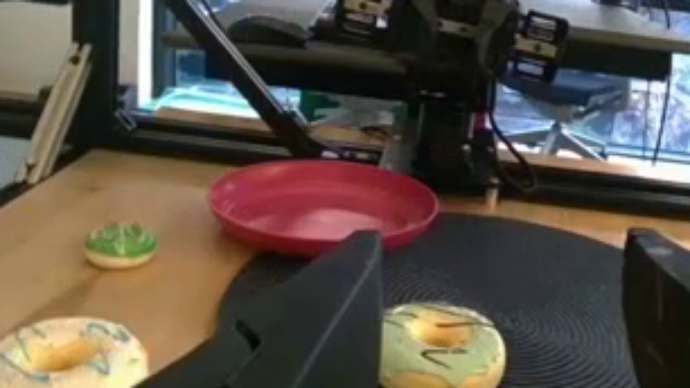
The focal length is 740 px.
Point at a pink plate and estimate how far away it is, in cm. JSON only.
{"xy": [289, 206], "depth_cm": 67.0}
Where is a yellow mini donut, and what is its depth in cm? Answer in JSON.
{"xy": [440, 366], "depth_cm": 41.4}
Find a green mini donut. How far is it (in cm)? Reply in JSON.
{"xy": [120, 247], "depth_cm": 52.9}
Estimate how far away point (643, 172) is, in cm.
86.2
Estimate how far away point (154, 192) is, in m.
0.66
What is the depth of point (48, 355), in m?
0.38
